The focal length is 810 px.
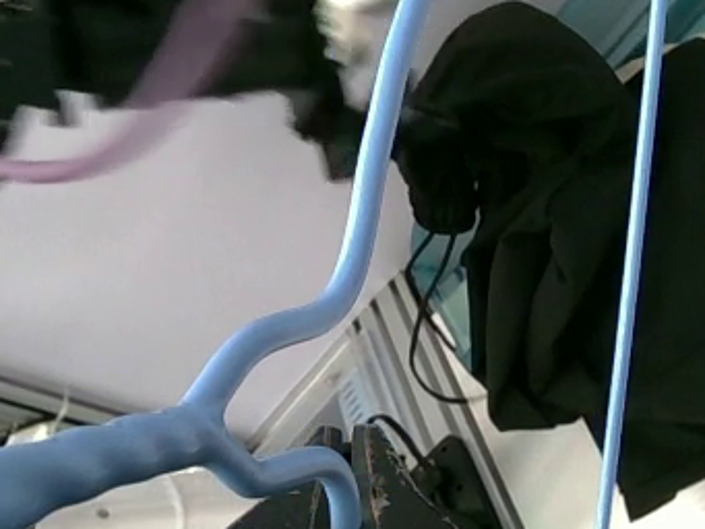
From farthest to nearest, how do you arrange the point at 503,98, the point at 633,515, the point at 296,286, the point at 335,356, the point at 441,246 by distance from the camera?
the point at 335,356
the point at 296,286
the point at 441,246
the point at 503,98
the point at 633,515

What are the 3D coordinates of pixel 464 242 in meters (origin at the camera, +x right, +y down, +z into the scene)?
(0.093, -0.017, 0.681)

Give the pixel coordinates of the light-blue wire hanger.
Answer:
(123, 451)

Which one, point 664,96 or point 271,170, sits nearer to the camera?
point 664,96

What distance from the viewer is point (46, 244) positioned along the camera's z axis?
0.70 meters

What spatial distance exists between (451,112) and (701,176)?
0.15 meters

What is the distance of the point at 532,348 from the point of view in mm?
444

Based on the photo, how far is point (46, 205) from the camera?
678 millimetres

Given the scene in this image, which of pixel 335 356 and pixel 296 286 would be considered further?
pixel 335 356

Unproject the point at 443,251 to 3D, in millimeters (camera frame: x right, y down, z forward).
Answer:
(77, -10, 692)

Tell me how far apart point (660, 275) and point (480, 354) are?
129mm

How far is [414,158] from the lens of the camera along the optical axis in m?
0.52

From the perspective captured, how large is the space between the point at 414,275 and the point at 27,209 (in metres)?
0.34

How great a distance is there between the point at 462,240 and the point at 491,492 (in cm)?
20.8

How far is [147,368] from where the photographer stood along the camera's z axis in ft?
2.65

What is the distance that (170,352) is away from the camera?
2.630 feet

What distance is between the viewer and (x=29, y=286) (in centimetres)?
72.2

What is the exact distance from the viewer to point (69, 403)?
0.80 meters
